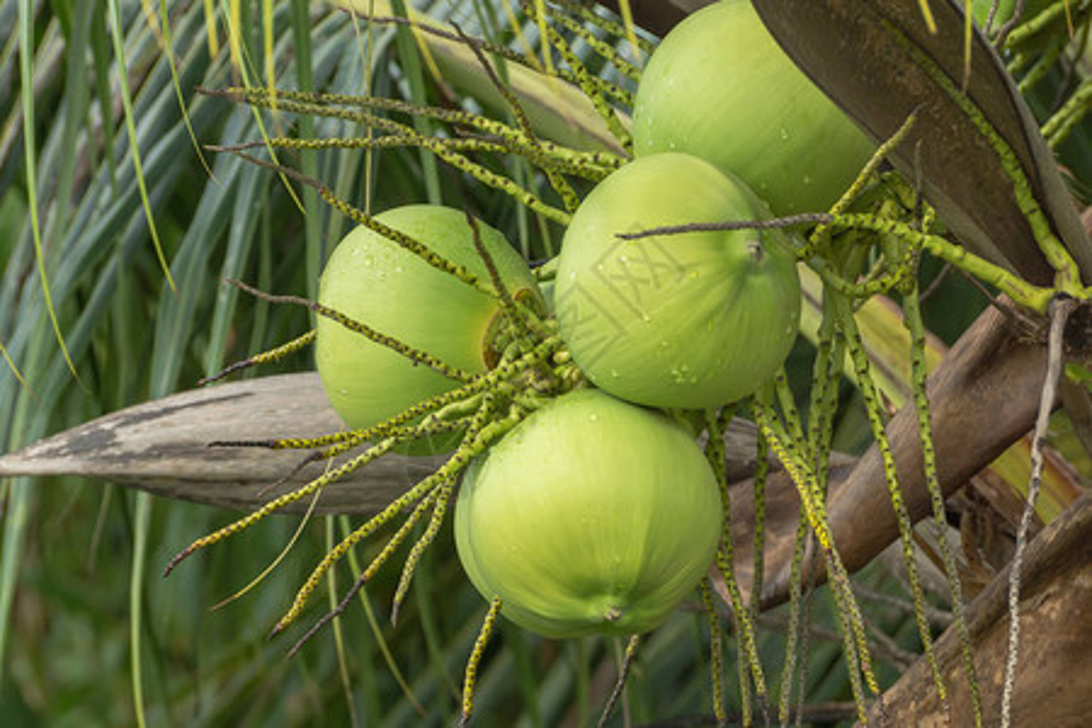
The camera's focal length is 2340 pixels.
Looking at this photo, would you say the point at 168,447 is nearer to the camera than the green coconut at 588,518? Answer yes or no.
no

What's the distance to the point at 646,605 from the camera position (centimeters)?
~162.0 centimeters

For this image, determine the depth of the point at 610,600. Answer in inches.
~63.2 inches

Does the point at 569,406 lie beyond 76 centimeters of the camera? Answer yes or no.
yes

